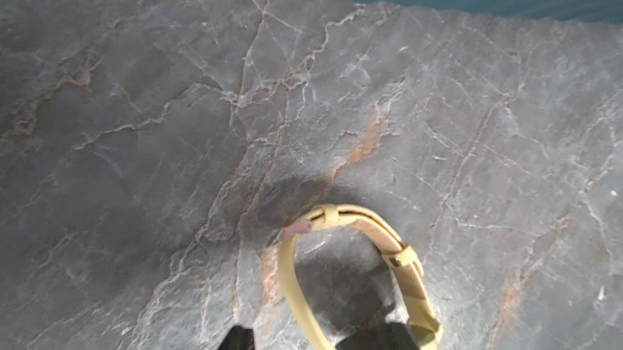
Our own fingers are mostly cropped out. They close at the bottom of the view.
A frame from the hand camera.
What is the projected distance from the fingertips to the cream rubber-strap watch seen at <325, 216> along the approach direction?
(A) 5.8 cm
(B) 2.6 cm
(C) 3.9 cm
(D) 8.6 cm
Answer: C
